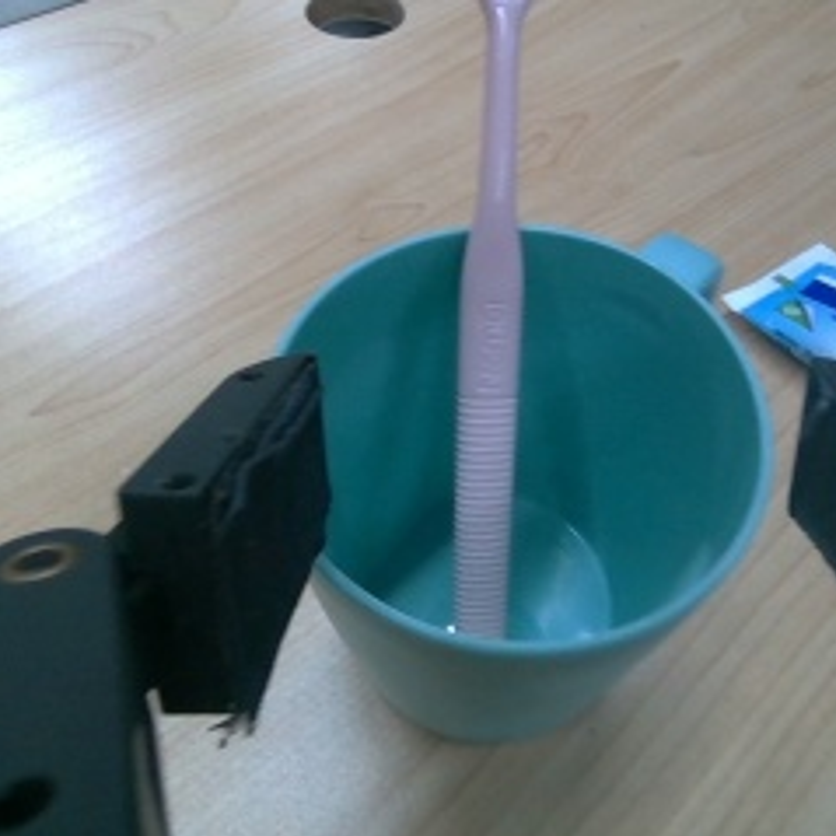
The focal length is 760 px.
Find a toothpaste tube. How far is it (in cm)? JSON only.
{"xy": [827, 309], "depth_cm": 26.8}
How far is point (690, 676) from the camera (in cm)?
20.6
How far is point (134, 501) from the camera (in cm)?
7.1
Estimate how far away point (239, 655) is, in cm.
7.8
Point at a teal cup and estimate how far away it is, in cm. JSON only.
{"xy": [645, 428], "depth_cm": 17.4}
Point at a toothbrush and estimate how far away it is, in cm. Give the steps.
Pixel: (491, 306)
Endpoints: (459, 317), (519, 318)
Size in the image = sqrt((519 - 459)^2 + (318 - 317)^2) = 60 px
Actual size: about 1.2 cm
Distance = focal length * actual size / size in the image = 760 * 1.2 / 60 = 15.2 cm
